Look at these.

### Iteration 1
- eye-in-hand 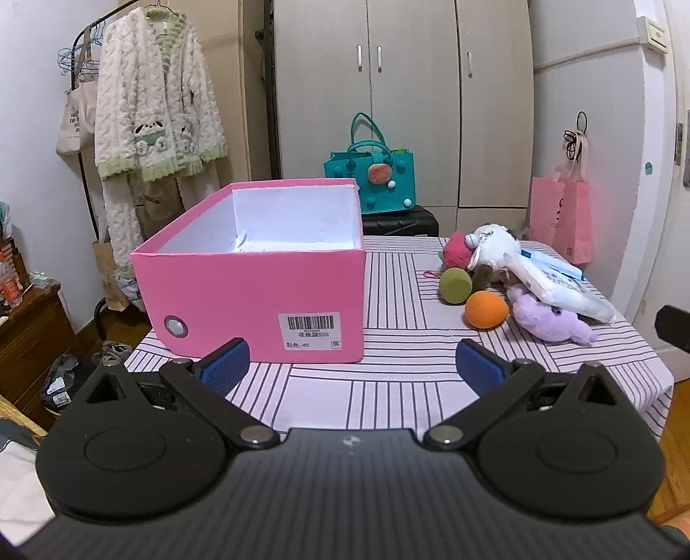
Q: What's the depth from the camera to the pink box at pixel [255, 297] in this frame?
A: 9.9 inches
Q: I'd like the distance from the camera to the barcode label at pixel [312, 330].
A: 10.5 inches

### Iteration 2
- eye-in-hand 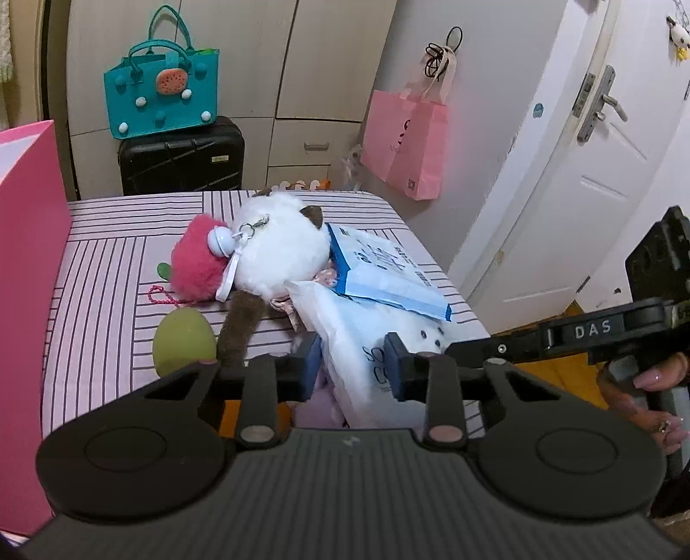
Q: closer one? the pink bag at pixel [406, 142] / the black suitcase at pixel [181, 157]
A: the black suitcase
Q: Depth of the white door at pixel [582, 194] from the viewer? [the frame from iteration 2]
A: 29.9 inches

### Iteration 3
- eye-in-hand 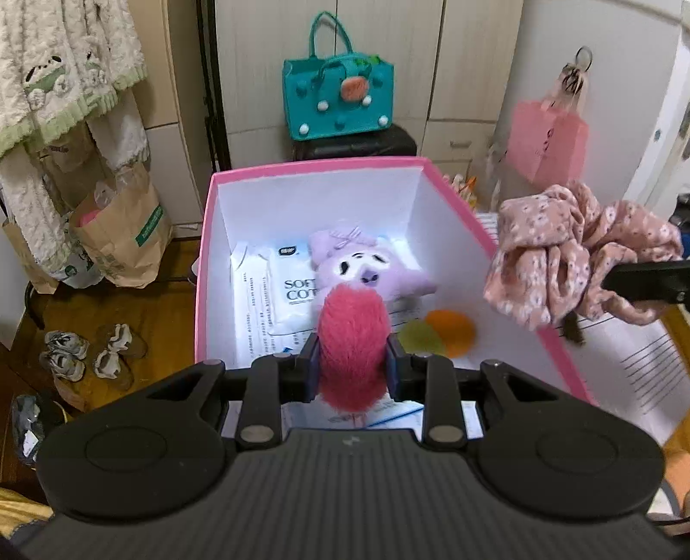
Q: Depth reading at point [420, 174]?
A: 12.2 inches
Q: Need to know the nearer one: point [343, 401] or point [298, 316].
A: point [343, 401]

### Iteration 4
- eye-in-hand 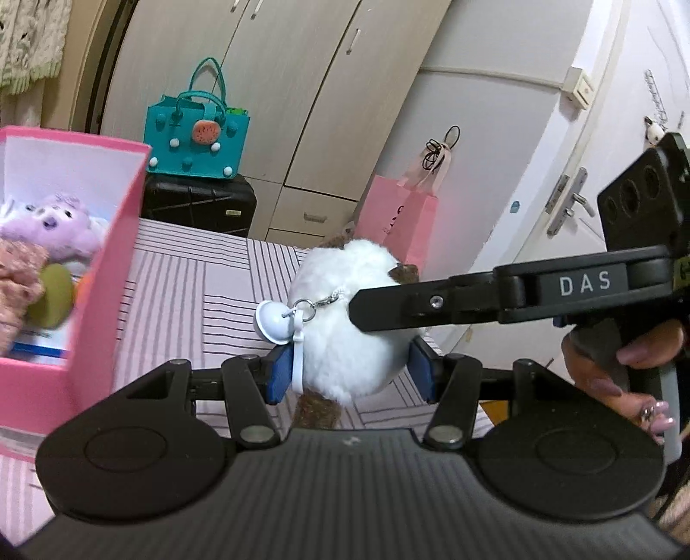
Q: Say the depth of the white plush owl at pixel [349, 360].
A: 5.4 inches

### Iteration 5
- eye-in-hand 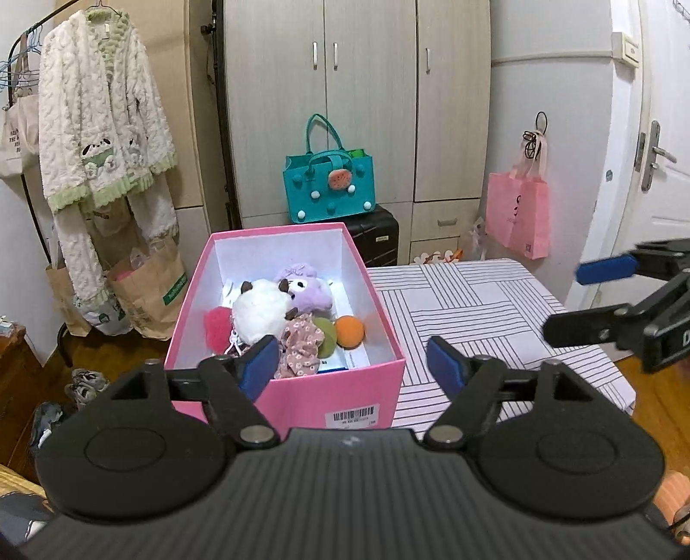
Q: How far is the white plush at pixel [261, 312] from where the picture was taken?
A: 13.9 inches
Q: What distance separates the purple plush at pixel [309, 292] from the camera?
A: 16.9 inches
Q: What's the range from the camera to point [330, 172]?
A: 39.1 inches
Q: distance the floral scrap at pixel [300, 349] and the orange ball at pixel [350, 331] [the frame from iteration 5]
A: 3.5 inches
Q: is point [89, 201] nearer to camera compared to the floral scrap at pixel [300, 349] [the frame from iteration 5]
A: no
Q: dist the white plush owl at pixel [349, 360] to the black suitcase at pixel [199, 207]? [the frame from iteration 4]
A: 33.5 inches
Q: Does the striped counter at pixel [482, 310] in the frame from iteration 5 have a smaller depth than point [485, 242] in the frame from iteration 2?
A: yes
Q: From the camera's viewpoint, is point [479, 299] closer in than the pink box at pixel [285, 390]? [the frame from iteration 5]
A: no
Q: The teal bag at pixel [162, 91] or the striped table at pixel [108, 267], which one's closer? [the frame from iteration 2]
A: the striped table
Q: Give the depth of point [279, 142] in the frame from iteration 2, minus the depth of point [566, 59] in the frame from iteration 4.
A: 19.8 inches
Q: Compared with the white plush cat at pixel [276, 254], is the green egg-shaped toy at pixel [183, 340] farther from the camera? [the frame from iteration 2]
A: no
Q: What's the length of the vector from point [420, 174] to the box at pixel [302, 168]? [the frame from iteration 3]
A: 4.7 inches
